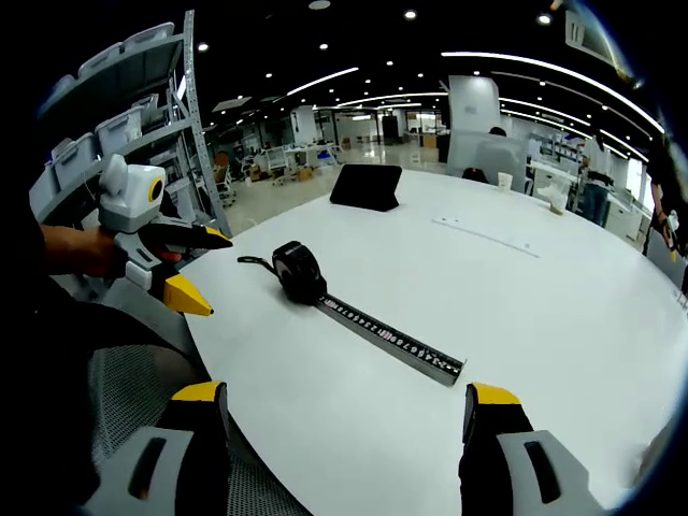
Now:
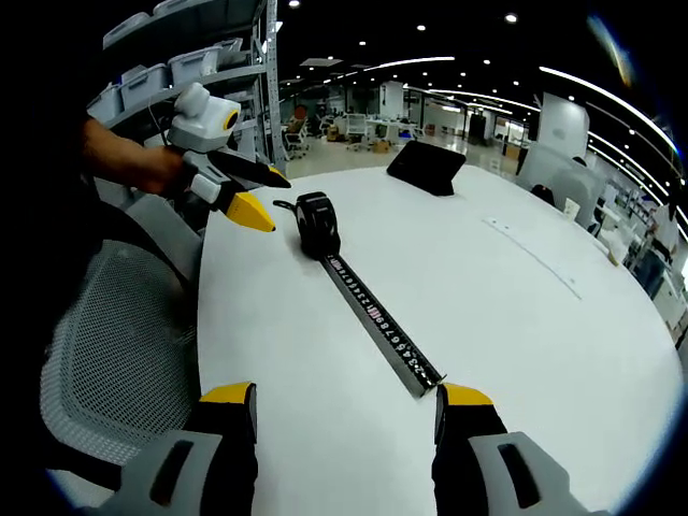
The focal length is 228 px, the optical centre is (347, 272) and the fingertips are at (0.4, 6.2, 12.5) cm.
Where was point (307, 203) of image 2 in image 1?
[288, 255]
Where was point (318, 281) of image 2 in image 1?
[322, 324]
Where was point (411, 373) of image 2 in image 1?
[438, 369]
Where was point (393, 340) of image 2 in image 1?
[412, 350]
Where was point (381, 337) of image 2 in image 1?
[401, 352]
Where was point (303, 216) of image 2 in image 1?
[286, 268]
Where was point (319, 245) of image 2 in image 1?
[308, 291]
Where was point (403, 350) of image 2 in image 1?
[424, 355]
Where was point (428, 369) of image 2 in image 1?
[450, 361]
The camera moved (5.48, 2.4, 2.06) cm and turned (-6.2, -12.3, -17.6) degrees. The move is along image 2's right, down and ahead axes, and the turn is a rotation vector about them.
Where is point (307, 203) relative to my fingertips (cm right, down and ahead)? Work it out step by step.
In image 1: (288, 255)
Lens distortion: small
With the camera's turn undone = (288, 255) rotated by (6.2, 12.3, 17.6) degrees = (348, 221)
Disparity in x = 348 - 307 = 41 px
Pixels from centre = 348 - 347 = 1 px
Depth = (focal length · move right - pixels from centre · move ahead) / disparity = (228 · 5.48 - 1 · 2.06) / 41 = (1249.44 - 2.06) / 41 = 1247.38 / 41 = 30.4 cm
Right of the camera ≈ -5.5 cm
Down from the camera ≈ -9.6 cm
Offset = (right, down, depth) - fingertips = (-5.5, -9.6, 30.4) - (0.4, 6.2, 12.5) = (-5.9, -15.8, 17.9) cm
Is that point where the fingertips would close? no
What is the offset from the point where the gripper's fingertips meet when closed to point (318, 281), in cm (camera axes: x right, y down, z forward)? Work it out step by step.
In image 1: (322, 324)
Lens distortion: small
With the camera's turn undone = (322, 324) rotated by (6.2, 12.3, 17.6) degrees = (360, 296)
Disparity in x = 360 - 318 = 42 px
Pixels from centre = 360 - 347 = 13 px
Depth = (focal length · move right - pixels from centre · move ahead) / disparity = (228 · 5.48 - 13 · 2.06) / 42 = (1249.44 - 26.78) / 42 = 1222.66 / 42 = 29.1 cm
Right of the camera = (x - centre x) · depth / focal length = (318 - 347) · 29.1 / 228 = -3.7 cm
Down from the camera = (y - centre y) · depth / focal length = (281 - 272) · 29.1 / 228 = 1.1 cm
Offset = (right, down, depth) - fingertips = (-3.7, 1.1, 29.1) - (0.4, 6.2, 12.5) = (-4.1, -5.1, 16.6) cm
Is that point where the fingertips would close? no
